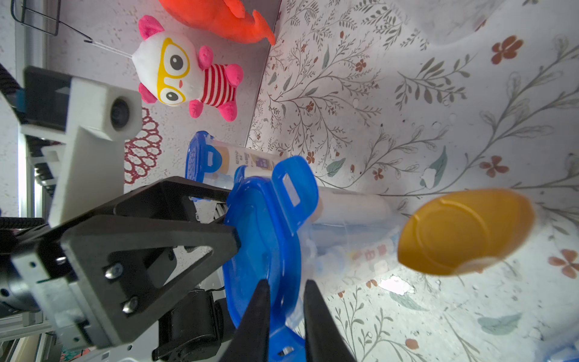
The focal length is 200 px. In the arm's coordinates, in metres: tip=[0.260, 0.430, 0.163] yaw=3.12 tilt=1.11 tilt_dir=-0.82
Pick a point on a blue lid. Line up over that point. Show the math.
Blue lid: pixel (197, 166)
Going straight down, the gripper lands at: (288, 292)
Offset right in the image ≈ -0.176 m
Offset up in the image ≈ 0.097 m
Image right, in the arm's axes = (cos(yaw), sin(yaw)) = (cos(3.12), sin(3.12)) = (-1.000, 0.022)
Image up, in the arm's axes = (-sin(yaw), cos(yaw)) = (-0.022, -1.000)
Move = offset right × image right + offset up × image up = -0.176 × (-1.000, 0.022) + 0.097 × (-0.022, -1.000) = (0.174, -0.101) m
New position = tip + move = (0.260, 0.430) + (0.174, -0.101) = (0.434, 0.329) m
Distance to move = √(0.174² + (-0.101)²) = 0.201 m
Lined up before the move (within 0.02 m)? 0.201 ≥ 0.02, so no
